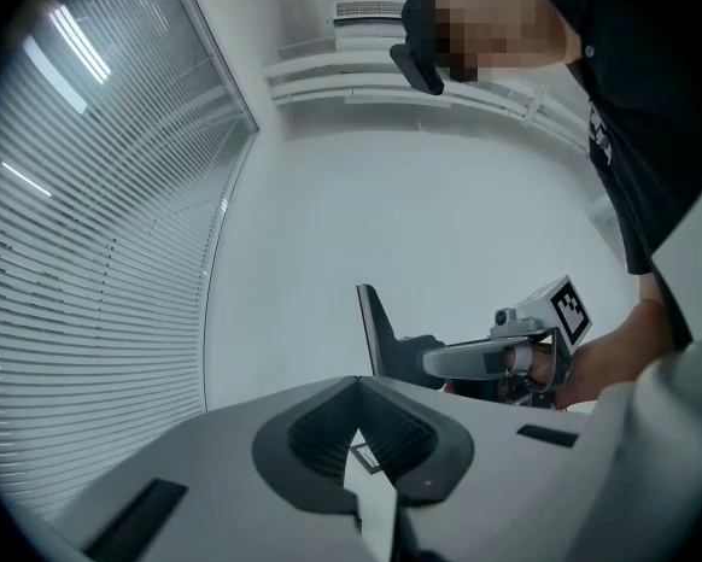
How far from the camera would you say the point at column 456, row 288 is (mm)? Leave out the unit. 785
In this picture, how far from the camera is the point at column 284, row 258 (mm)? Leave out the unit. 917
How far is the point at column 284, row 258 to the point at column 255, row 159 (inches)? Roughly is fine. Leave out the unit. 25
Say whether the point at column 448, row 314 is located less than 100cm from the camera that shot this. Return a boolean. true
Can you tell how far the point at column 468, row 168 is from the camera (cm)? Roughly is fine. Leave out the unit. 100
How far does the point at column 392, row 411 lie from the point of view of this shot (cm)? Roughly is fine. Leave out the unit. 7
